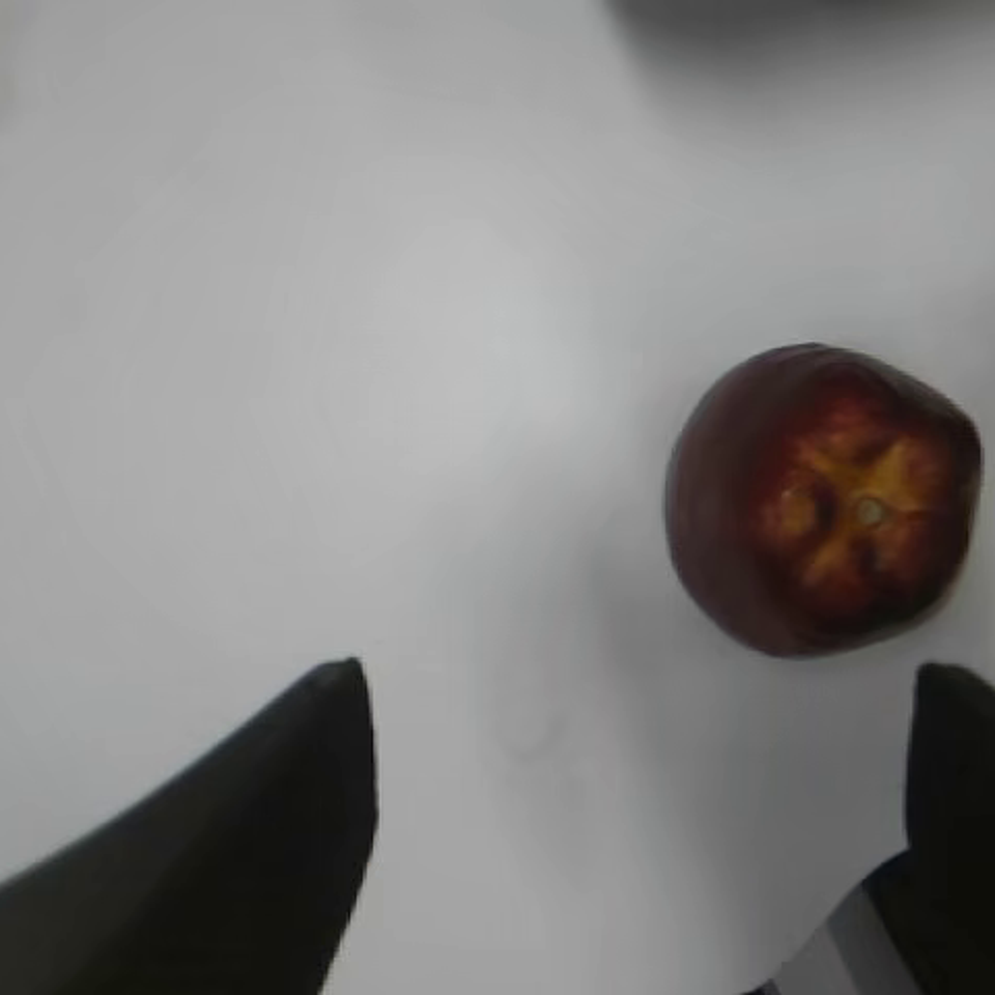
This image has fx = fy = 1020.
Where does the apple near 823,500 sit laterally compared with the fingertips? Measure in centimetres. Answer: right by 4.0 cm
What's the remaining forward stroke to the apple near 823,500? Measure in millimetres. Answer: about 91 mm
